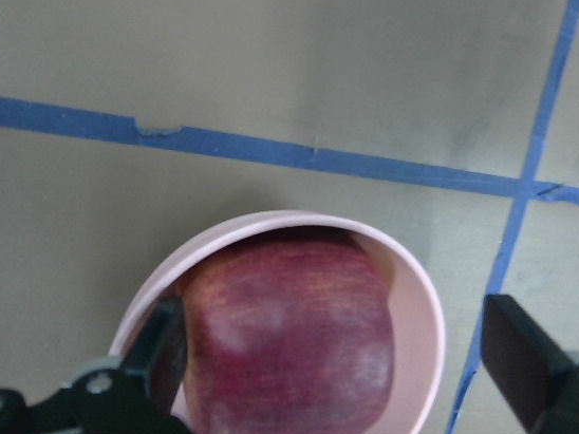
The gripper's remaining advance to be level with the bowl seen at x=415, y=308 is 0.035 m.
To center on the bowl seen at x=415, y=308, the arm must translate right.
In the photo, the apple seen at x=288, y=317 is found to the left of the gripper.
